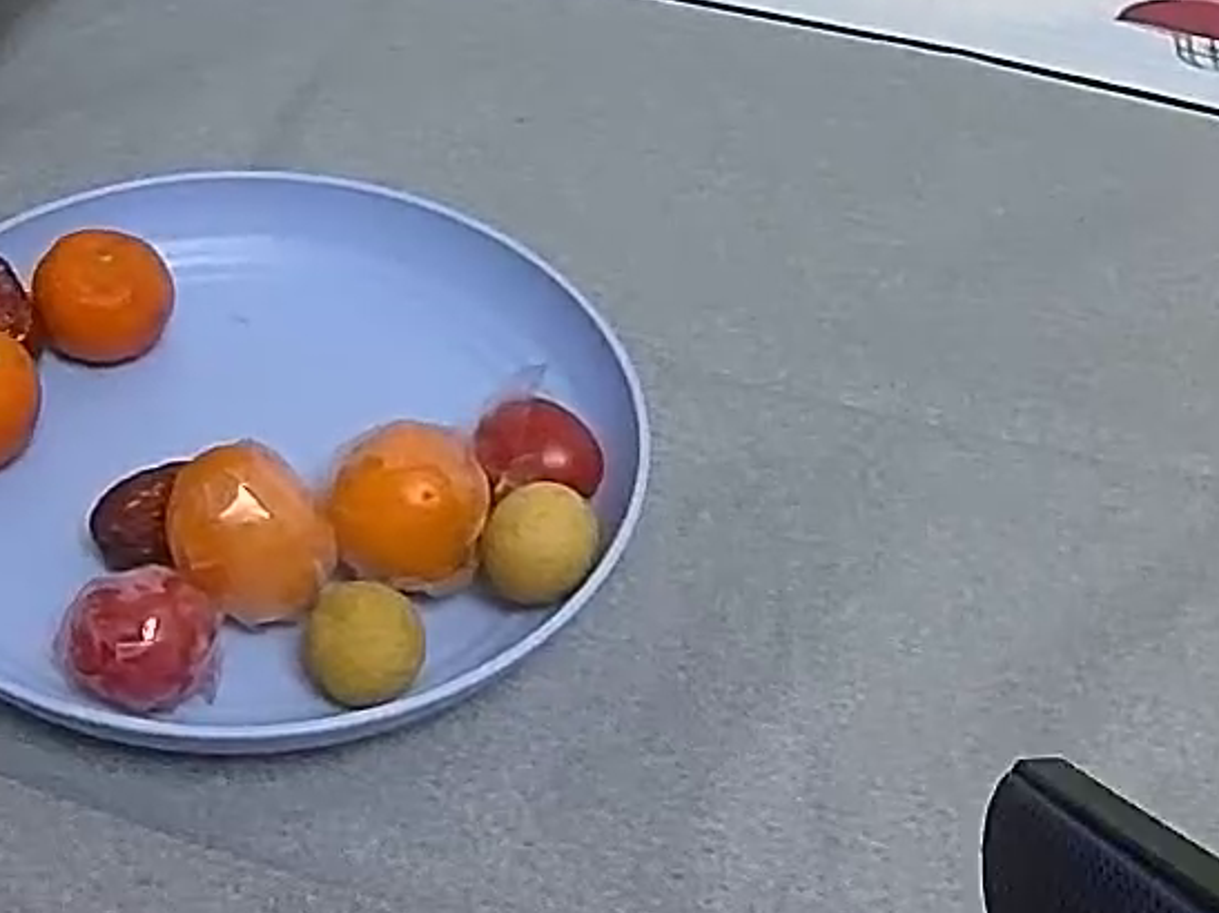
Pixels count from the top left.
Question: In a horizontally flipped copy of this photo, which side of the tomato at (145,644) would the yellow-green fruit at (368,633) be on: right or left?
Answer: left

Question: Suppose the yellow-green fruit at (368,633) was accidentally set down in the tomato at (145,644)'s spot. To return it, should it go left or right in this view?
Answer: right

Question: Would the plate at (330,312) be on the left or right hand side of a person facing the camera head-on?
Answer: right

